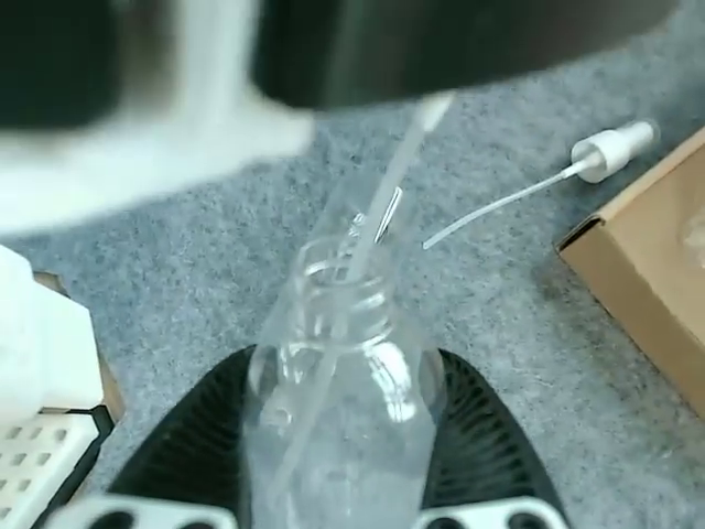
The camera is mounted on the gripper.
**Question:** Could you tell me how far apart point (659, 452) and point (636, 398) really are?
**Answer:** 2.4 cm

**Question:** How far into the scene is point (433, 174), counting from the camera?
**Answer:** 25.2 cm

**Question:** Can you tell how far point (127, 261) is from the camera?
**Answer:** 22.6 cm

